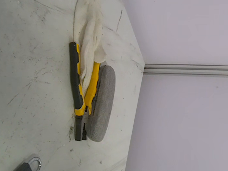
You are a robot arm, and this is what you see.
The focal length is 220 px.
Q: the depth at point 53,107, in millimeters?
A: 381 millimeters.
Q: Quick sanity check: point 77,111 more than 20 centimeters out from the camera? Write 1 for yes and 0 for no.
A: 1
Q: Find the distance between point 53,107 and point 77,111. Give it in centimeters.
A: 5.9 centimeters.
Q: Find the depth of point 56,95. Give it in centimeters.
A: 39.0 centimeters.
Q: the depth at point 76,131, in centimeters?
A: 43.3 centimeters.
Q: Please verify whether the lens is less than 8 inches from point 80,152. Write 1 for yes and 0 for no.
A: 0
